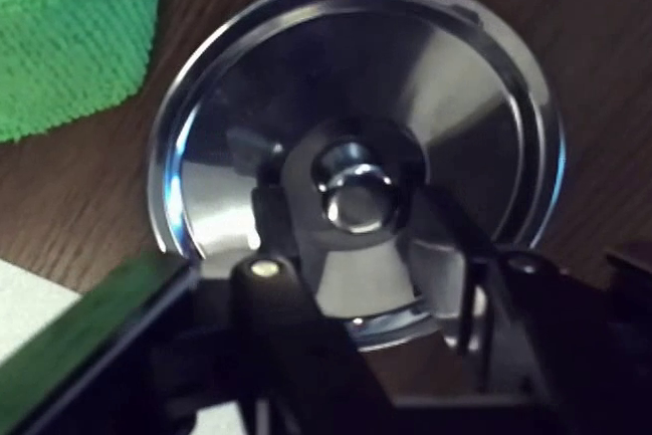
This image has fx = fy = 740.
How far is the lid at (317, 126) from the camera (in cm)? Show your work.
Actual span ≈ 9.5 cm
Endpoints: (185, 65), (541, 229)
Span in the image = sqrt((541 - 185)^2 + (229 - 65)^2) = 392 px
Depth = focal length * actual span / span in the image = 740 * 9.5 / 392 = 17.9 cm
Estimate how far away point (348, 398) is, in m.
0.091
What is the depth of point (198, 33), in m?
0.162
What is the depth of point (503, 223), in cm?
17.9
